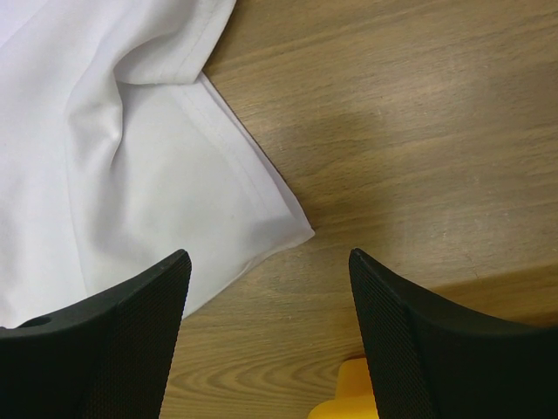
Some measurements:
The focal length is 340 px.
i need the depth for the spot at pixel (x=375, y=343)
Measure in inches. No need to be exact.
4in.
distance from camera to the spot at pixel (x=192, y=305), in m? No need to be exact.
0.23m.
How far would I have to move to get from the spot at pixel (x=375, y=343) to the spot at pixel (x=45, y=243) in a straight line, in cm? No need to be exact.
23cm.
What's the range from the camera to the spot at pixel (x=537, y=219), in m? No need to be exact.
0.17m.
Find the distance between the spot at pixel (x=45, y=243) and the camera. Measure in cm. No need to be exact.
24cm.
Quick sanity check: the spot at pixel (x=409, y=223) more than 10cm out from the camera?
Yes.
